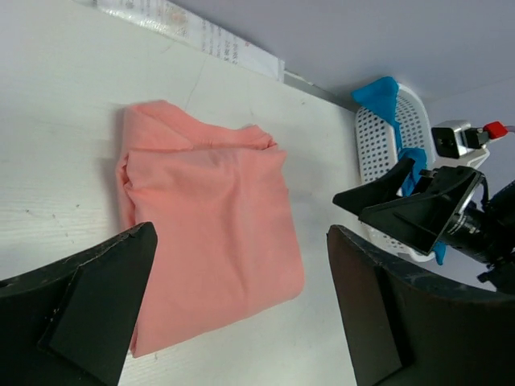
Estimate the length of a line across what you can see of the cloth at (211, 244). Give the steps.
Actual span ≈ 22.9 cm
Edge pixels: (201, 123), (218, 326)
Span in the image = √((218 - 201)² + (326 - 123)²) = 204 px
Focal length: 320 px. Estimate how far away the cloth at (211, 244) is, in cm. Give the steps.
Distance from the camera = focal length × actual span / span in the image = 320 × 22.9 / 204 = 35.9 cm
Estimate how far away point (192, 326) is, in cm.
31.3
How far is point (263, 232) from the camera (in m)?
0.381
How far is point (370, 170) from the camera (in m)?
0.619
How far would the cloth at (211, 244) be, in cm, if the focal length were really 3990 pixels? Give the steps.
Distance from the camera = focal length × actual span / span in the image = 3990 × 22.9 / 204 = 447.9 cm
